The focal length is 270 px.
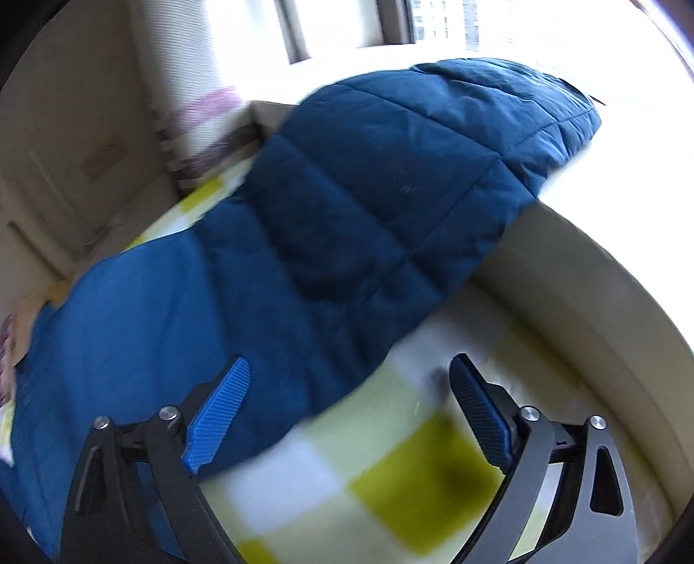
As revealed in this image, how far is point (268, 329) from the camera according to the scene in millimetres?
137

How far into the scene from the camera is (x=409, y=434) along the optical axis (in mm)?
113

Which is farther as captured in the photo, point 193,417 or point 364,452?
point 364,452

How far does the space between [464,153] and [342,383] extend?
11.8 centimetres

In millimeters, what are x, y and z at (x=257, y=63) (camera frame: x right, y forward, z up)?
(-115, 234, 279)

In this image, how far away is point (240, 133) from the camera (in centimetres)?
26.0

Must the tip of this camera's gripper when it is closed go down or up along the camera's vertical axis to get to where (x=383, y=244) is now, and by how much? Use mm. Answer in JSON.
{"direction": "up", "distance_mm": 55}

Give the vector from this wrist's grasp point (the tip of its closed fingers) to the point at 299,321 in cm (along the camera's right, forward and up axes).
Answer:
(-2.7, 0.7, 1.9)

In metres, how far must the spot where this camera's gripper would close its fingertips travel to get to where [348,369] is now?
0.008

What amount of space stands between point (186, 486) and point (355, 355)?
0.09m

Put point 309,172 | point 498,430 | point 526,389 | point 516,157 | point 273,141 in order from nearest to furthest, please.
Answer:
point 498,430 < point 516,157 < point 526,389 < point 309,172 < point 273,141

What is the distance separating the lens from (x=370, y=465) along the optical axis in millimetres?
108

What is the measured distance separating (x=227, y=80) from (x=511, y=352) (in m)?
0.34

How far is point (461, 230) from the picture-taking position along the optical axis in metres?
0.10

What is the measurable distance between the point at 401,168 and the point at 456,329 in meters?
0.09

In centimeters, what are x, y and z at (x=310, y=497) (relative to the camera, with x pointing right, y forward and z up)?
(-1.9, 10.1, -10.4)

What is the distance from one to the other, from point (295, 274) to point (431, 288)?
0.244 ft

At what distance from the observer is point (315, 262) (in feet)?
0.45

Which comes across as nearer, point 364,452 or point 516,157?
point 516,157

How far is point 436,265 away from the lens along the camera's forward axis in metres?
0.10

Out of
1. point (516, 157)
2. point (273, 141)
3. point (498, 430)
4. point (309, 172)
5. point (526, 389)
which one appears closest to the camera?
point (498, 430)

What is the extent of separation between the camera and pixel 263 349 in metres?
0.13

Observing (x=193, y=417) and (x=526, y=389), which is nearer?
(x=193, y=417)

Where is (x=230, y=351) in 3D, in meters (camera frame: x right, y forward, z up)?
(-0.067, 0.137, -0.036)

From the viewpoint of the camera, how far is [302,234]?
0.468 ft

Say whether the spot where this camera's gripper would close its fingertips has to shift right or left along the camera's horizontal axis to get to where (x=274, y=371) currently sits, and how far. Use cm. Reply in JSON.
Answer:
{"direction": "left", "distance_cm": 3.9}

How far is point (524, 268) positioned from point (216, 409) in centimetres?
15.6
